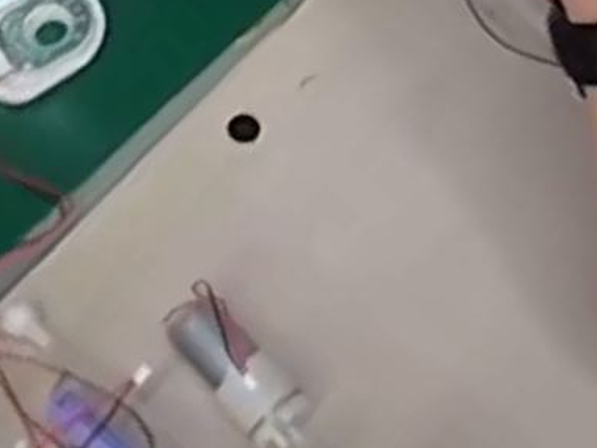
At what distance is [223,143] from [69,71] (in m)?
0.079

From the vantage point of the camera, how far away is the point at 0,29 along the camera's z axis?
536 millimetres

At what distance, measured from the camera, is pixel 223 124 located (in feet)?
1.654

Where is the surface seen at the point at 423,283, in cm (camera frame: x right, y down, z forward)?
(4.9, 2.3, 46.9)

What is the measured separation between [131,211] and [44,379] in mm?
77

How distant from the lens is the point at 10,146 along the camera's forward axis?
514 mm

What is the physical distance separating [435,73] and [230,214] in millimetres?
106

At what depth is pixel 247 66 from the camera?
0.514 meters

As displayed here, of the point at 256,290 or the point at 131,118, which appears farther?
the point at 131,118

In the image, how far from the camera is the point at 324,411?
452 mm

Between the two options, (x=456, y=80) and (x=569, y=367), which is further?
(x=456, y=80)

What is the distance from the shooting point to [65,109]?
1.715 ft

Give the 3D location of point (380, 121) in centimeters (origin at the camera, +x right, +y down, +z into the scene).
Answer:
(3.5, -4.3, 50.1)

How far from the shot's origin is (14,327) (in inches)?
18.51

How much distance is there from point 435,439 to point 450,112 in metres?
0.137

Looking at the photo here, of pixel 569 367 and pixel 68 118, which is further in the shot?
pixel 68 118

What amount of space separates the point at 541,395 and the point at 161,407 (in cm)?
14.3

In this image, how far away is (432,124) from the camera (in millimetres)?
496

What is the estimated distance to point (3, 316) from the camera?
47.2 centimetres

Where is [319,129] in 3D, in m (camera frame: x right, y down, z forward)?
(0.009, -0.040, 0.503)

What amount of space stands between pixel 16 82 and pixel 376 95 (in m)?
0.154
